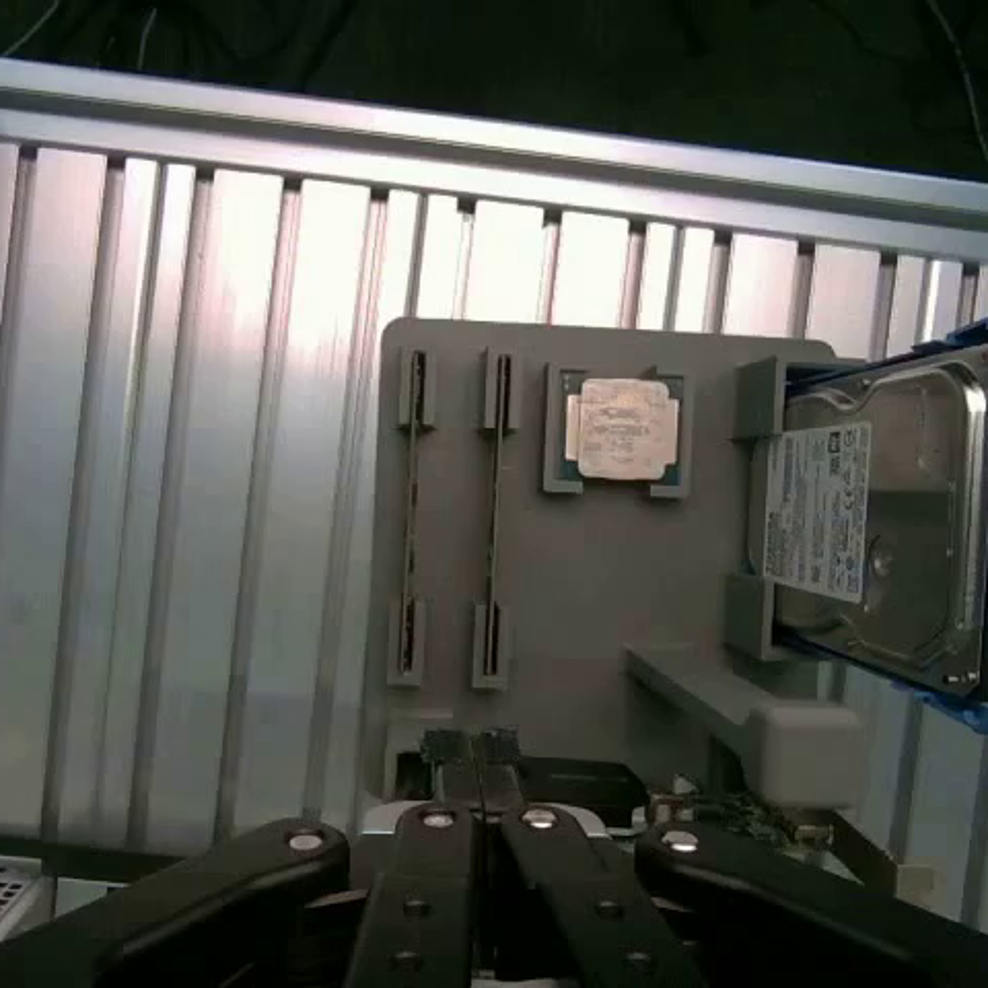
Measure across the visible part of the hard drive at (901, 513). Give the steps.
Actual size ≈ 10.2 cm
Edge pixels: (893, 675), (910, 359)
Size in the image = sqrt((910 - 893)^2 + (675 - 359)^2) = 316 px
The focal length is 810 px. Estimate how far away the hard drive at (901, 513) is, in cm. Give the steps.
Distance from the camera = focal length * actual size / size in the image = 810 * 10.2 / 316 = 26.1 cm
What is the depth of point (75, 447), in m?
0.365
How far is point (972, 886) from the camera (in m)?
0.383
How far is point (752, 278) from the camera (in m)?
0.373
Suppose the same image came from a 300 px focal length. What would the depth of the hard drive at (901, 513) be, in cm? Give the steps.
Distance from the camera = focal length * actual size / size in the image = 300 * 10.2 / 316 = 9.7 cm
